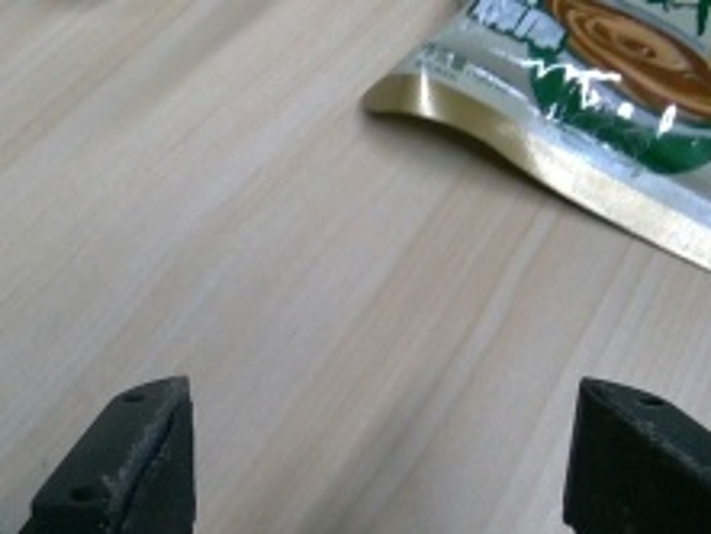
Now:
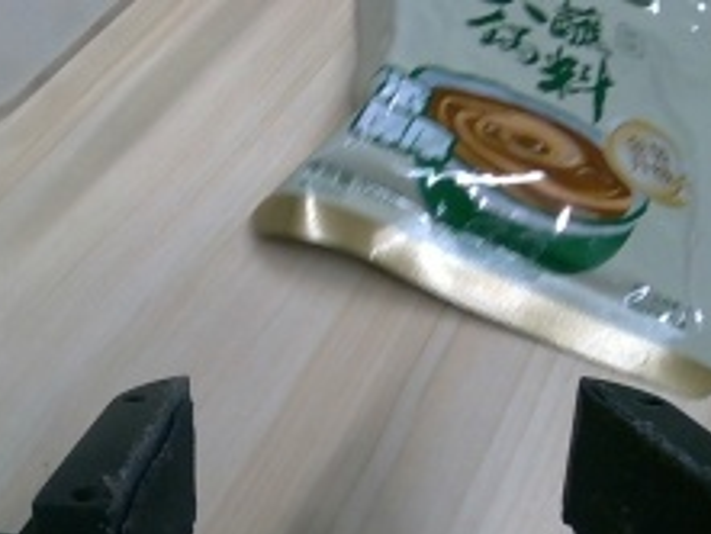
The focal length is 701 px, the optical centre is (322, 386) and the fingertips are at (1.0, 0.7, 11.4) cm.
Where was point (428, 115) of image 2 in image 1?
[542, 8]
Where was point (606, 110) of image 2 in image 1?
[709, 26]
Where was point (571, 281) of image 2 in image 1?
[671, 181]
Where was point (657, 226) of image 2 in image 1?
out of view
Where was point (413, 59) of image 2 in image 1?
out of view
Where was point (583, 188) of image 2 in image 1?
[688, 91]
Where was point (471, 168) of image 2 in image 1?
[581, 62]
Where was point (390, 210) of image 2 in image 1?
[502, 97]
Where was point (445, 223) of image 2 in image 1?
[553, 114]
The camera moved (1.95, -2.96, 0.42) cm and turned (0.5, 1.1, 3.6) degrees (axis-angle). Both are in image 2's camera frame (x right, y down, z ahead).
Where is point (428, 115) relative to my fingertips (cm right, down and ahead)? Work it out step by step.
Same point in image 1: (542, 8)
Lens distortion: small
Without the rotation = (542, 8) rotated by (-0.5, -1.1, -3.6) degrees = (503, 5)
Shift in y = 5 - 115 = -110 px
Pixels from centre = 5 - 386 = -381 px
Depth = (focal length · move down - pixels from centre · move ahead) / shift = (701 · (-2.96) - (-381) · 0.42) / (-110) = (-2074.96 - (-160.02)) / (-110) = -1914.94 / (-110) = 17.4 cm
Right of the camera = (x - centre x) · depth / focal length = (428 - 322) · 17.4 / 701 = 2.6 cm
Down from the camera = (y - centre y) · depth / focal length = (115 - 386) · 17.4 / 701 = -6.7 cm
From the fingertips = (right, down, depth) - fingertips = (2.6, -6.7, 17.4) - (1.0, 0.7, 11.4) = (1.6, -7.4, 6.0) cm
Would closing now pinch that exact spot? no
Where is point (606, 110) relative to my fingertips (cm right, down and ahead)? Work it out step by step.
Same point in image 1: (709, 26)
Lens distortion: small
Without the rotation = (709, 26) rotated by (-0.5, -1.1, -3.6) degrees = (667, 14)
Shift in y = 14 - 110 = -96 px
Pixels from centre = 14 - 386 = -372 px
Depth = (focal length · move down - pixels from centre · move ahead) / shift = (701 · (-2.96) - (-372) · 0.42) / (-96) = (-2074.96 - (-156.24)) / (-96) = -1918.72 / (-96) = 20.0 cm
Right of the camera = (x - centre x) · depth / focal length = (606 - 322) · 20.0 / 701 = 8.1 cm
Down from the camera = (y - centre y) · depth / focal length = (110 - 386) · 20.0 / 701 = -7.9 cm
From the fingertips = (right, down, depth) - fingertips = (8.1, -7.9, 20.0) - (1.0, 0.7, 11.4) = (7.1, -8.6, 8.6) cm
Would closing now pinch that exact spot? no
